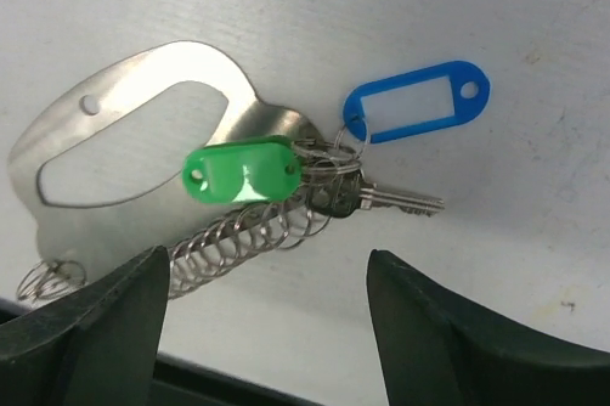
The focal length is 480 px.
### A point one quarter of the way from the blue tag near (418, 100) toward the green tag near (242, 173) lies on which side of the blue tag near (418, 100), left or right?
left

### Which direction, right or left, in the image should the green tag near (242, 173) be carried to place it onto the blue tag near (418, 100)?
right

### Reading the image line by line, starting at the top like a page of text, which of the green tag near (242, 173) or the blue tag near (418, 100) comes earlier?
the blue tag

